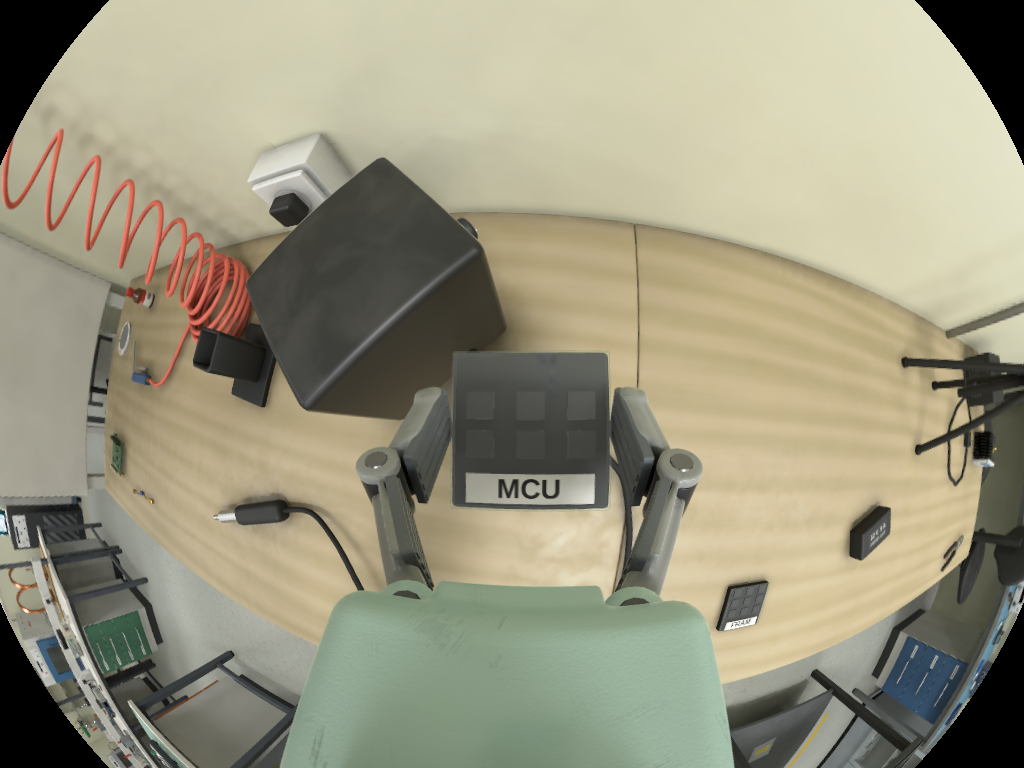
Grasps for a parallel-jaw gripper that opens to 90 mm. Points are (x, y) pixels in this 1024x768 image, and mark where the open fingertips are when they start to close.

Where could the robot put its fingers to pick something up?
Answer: [[717, 634], [737, 578]]

